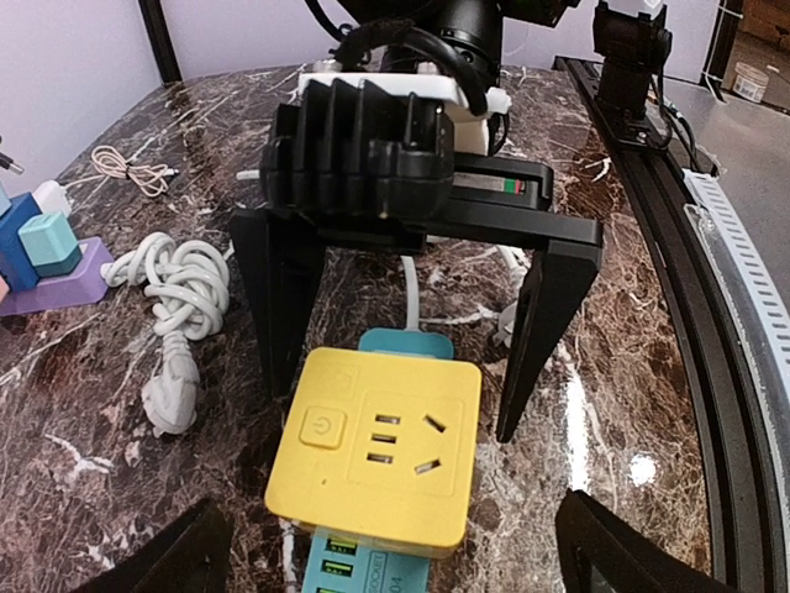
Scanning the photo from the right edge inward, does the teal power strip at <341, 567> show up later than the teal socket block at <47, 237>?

no

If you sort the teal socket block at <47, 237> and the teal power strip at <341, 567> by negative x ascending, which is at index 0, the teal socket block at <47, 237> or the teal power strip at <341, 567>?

the teal power strip

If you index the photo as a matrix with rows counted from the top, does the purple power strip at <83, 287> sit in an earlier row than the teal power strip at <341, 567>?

yes

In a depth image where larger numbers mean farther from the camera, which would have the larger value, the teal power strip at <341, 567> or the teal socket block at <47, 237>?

the teal socket block

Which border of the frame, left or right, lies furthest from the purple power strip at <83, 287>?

right

